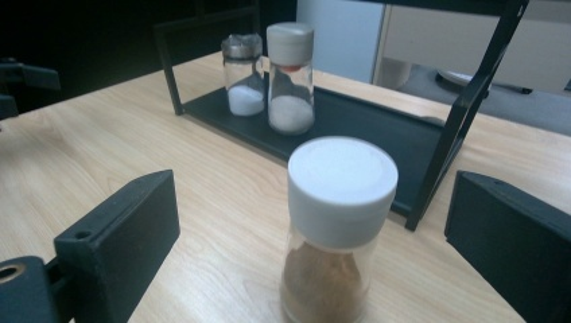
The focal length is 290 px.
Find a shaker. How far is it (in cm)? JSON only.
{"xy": [240, 45], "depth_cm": 43.2}
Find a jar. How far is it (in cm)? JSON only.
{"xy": [290, 35], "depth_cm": 35.5}
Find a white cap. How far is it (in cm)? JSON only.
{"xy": [341, 170], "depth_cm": 16.7}
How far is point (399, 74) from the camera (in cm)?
211.5
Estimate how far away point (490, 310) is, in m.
0.25
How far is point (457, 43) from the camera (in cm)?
146.4
